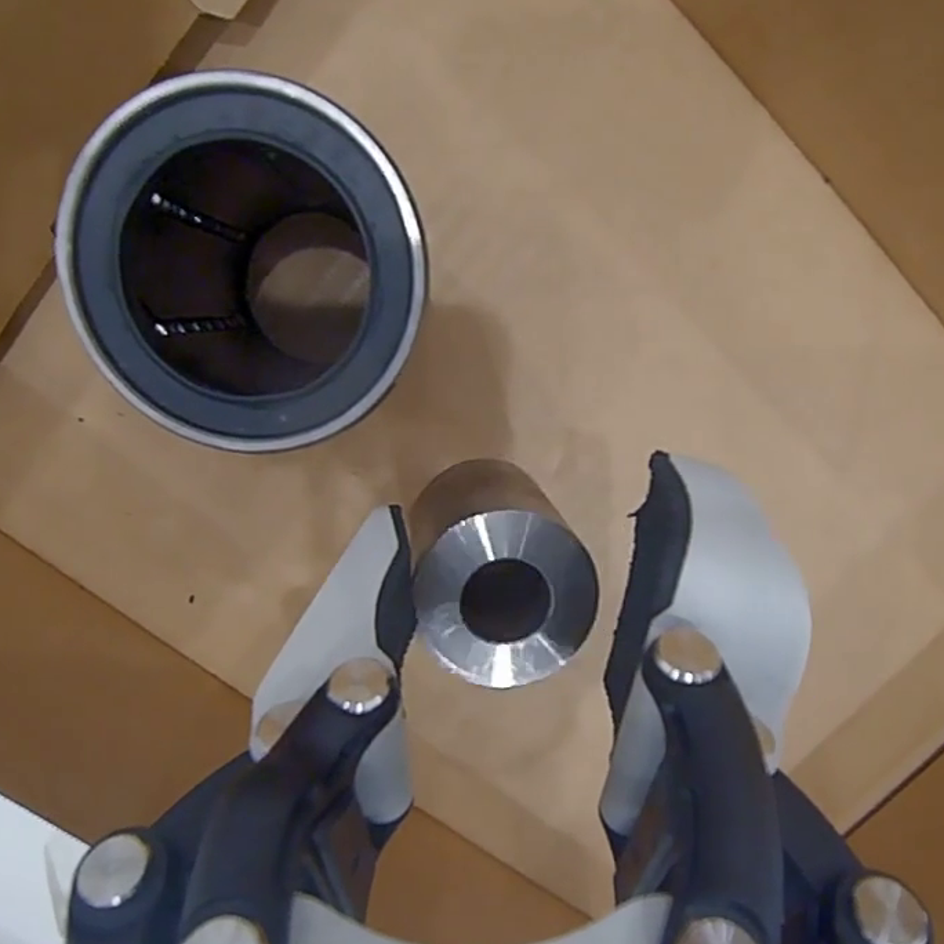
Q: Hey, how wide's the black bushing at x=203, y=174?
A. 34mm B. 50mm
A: B.
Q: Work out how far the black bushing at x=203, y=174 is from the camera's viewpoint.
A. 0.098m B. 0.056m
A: A.
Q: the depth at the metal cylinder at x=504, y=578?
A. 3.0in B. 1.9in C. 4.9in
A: C.
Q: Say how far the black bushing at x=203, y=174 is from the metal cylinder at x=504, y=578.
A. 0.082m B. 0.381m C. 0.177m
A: A.
